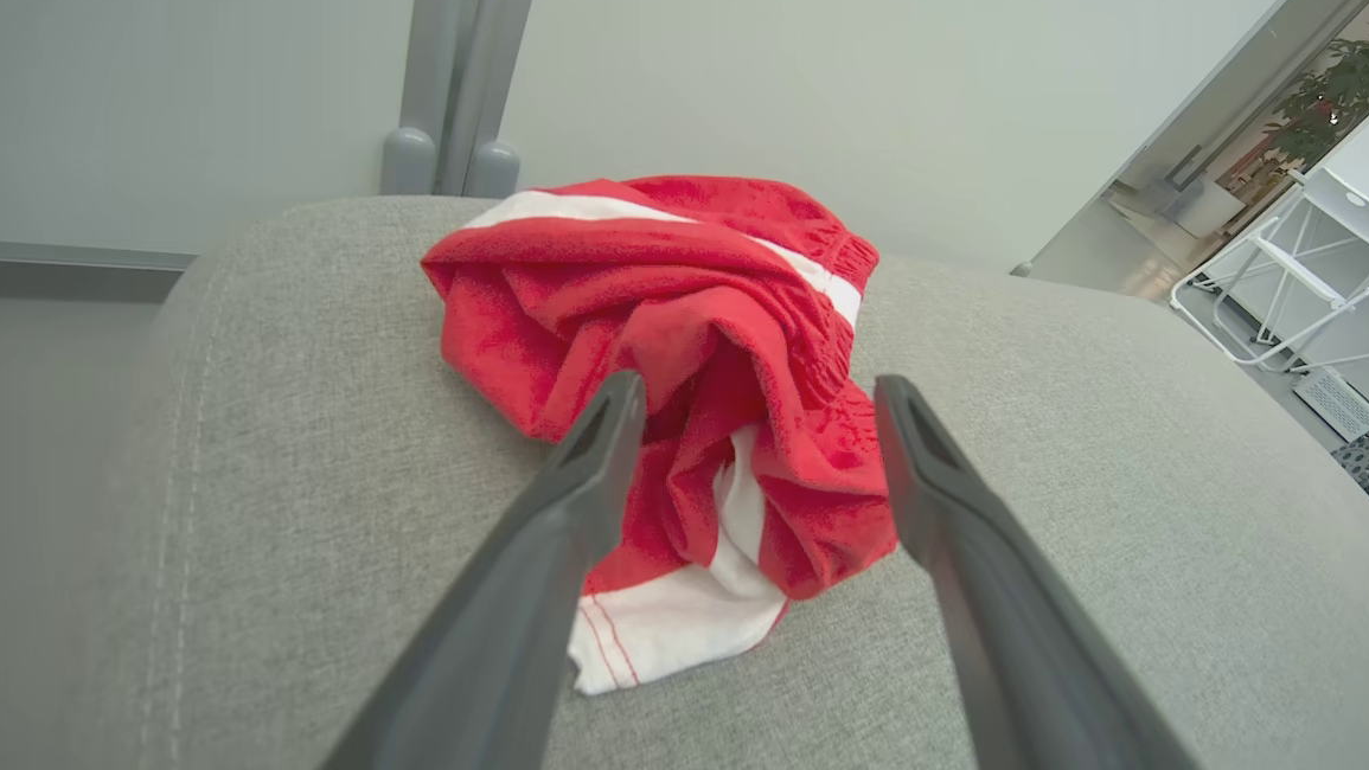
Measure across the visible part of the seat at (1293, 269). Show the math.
True size ≈ 41.2 cm
Opposite edges: (1253, 228), (1339, 316)
Size in pixels = √((1339 − 1253)² + (316 − 228)²) = 123 px
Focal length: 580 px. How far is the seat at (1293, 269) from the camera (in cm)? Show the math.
Distance from the camera = focal length × true size ÷ size in pixels = 580 × 41.2 ÷ 123 = 194.3 cm
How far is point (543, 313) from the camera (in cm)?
15.1
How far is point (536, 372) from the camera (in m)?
0.158
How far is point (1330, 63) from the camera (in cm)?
292.7
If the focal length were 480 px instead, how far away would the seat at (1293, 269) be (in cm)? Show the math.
Distance from the camera = focal length × true size ÷ size in pixels = 480 × 41.2 ÷ 123 = 160.8 cm
